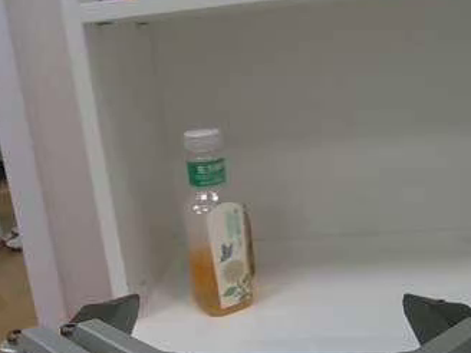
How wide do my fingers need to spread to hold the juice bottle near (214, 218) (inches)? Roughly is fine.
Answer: Maybe 3 in.
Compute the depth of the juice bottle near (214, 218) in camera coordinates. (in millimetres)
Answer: About 597 mm from the camera.
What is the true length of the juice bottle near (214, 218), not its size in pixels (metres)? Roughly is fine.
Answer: 0.20 m or so.
